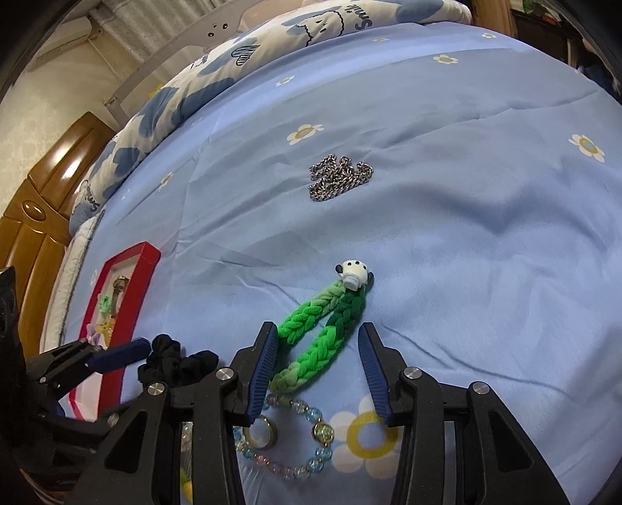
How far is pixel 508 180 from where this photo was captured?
0.12 m

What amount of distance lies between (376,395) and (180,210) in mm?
327

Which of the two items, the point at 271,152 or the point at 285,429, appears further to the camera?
the point at 271,152

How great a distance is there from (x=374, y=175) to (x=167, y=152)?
63.4 cm

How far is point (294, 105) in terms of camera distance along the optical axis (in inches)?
12.26

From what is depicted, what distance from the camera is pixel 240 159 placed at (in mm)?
281

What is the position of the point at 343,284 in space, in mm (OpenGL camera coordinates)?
(15, -10, -135)

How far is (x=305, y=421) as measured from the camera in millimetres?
108

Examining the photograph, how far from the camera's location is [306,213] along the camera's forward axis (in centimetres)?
18.6

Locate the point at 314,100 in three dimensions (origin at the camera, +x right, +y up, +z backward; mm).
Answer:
(-2, 248, -294)

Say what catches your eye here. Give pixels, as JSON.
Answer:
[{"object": "green bracelet", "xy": [323, 336]}]

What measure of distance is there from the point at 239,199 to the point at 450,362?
0.23 m

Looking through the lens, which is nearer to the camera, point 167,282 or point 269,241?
point 269,241

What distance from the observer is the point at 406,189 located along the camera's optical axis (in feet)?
0.50

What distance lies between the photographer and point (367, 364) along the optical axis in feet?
0.32

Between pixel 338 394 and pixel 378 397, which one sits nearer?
pixel 378 397

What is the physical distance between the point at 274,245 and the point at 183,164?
0.37m

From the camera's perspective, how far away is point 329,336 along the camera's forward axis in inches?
4.64
